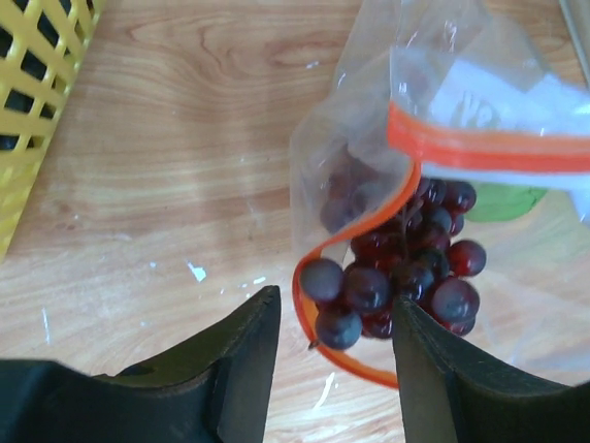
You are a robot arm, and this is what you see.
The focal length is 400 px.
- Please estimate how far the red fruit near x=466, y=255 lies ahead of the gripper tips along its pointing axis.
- 4.3 centimetres or so.
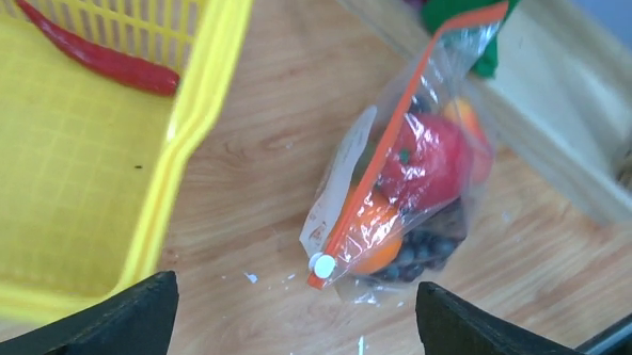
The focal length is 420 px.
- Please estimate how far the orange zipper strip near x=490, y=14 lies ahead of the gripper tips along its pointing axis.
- 24.8 centimetres or so.
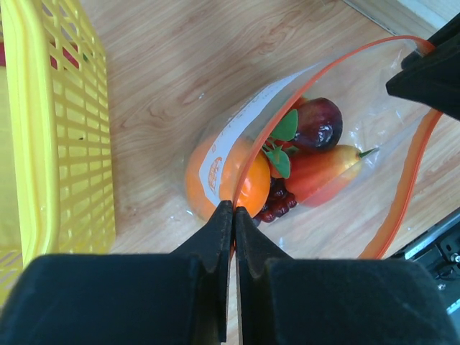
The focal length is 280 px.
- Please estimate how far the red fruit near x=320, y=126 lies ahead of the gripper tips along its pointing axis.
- 11.1 centimetres or so.
